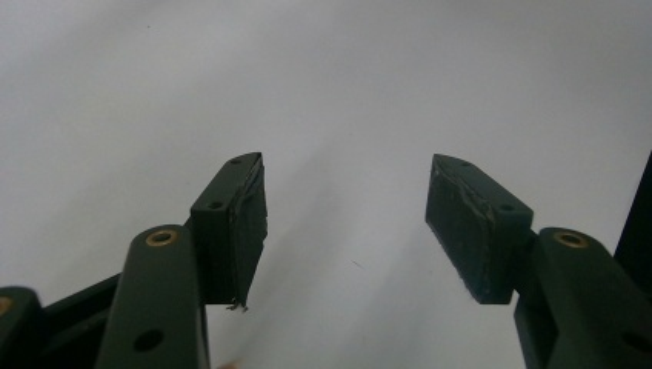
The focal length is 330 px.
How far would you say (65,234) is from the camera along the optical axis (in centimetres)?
14.0

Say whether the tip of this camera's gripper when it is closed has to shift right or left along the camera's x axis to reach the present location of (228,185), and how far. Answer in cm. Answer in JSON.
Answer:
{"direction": "left", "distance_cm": 3.0}

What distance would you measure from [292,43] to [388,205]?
0.110 m

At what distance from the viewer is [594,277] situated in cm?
6.2

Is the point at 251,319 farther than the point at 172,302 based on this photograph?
Yes

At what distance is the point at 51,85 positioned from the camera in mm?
163

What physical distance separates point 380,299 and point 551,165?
132mm

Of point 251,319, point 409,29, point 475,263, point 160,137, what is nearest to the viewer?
point 475,263

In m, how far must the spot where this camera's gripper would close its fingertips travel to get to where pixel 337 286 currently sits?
0.066

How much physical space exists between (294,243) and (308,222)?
1.2cm

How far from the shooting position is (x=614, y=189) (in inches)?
7.69

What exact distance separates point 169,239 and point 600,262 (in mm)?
90

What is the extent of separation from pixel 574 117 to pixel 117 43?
0.899 ft

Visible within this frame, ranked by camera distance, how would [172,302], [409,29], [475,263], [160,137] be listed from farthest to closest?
[409,29] > [160,137] > [475,263] > [172,302]

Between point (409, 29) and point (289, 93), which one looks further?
point (409, 29)

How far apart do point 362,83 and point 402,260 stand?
102 millimetres

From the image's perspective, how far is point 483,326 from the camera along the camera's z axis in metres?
0.154

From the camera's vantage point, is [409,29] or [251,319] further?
[409,29]

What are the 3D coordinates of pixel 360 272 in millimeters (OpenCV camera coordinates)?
(16, 41, 154)

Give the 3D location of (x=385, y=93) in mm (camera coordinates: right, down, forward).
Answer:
(34, -53, 194)

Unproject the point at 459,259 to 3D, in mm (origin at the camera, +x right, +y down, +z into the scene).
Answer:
(37, 21, 93)

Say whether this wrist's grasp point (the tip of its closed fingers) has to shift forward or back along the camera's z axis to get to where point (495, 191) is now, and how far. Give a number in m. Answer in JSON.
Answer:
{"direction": "back", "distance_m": 0.023}

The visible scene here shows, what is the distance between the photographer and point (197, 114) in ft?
0.558

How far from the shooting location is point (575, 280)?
61 millimetres

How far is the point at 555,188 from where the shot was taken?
18.9 centimetres

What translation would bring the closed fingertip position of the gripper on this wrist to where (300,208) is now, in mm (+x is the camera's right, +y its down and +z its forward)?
(-17, 16, 53)

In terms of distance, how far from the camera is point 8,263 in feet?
0.436
